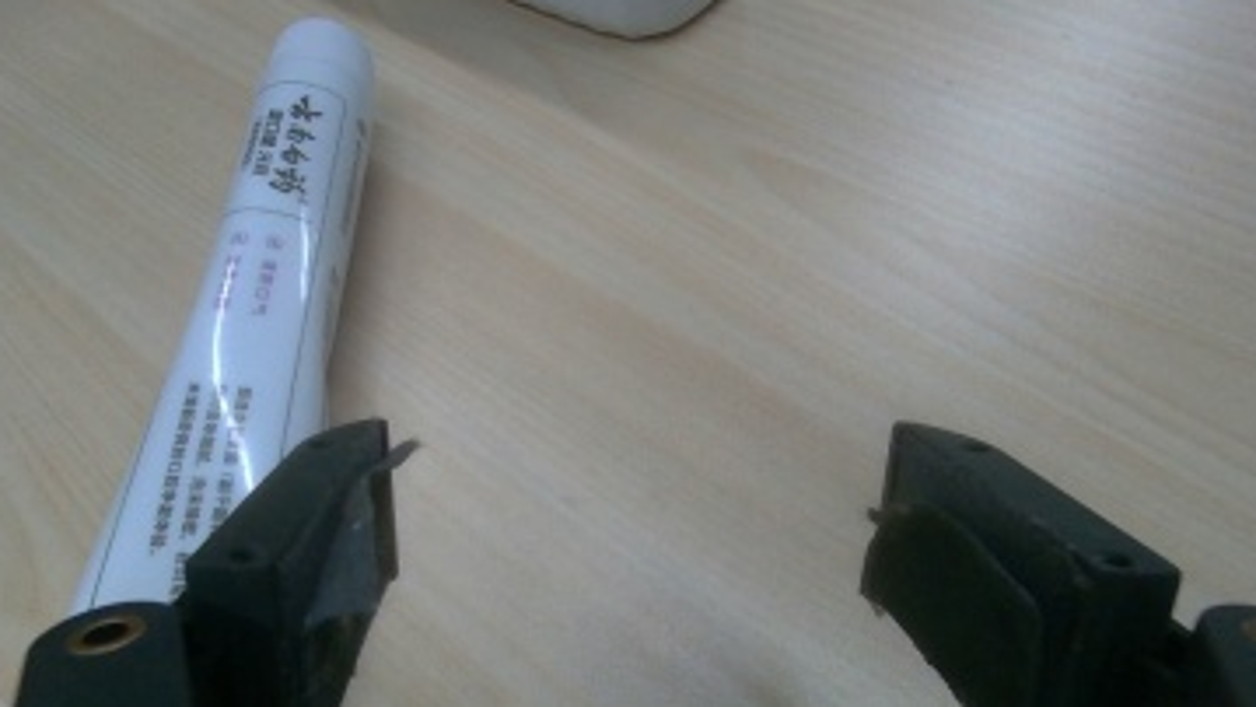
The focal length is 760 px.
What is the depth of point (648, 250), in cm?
19.2
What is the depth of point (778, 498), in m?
0.153
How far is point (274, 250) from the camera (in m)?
0.155
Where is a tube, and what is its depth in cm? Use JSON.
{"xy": [239, 407], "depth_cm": 13.9}
